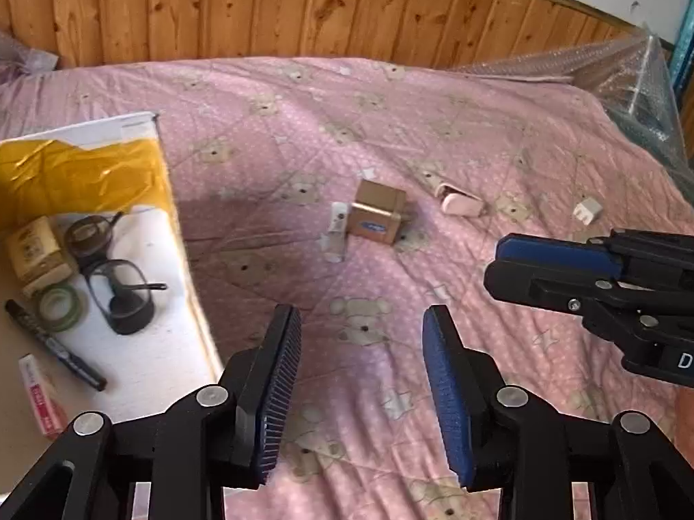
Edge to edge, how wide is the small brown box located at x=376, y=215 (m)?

Just about 0.053 metres.

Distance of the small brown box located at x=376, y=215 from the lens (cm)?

42.4 centimetres, roughly.

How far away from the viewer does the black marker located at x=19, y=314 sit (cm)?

The camera is 27.7 centimetres from the black marker located at x=19, y=314.

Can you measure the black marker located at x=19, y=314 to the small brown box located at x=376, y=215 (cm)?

Looks like 36.2 centimetres.

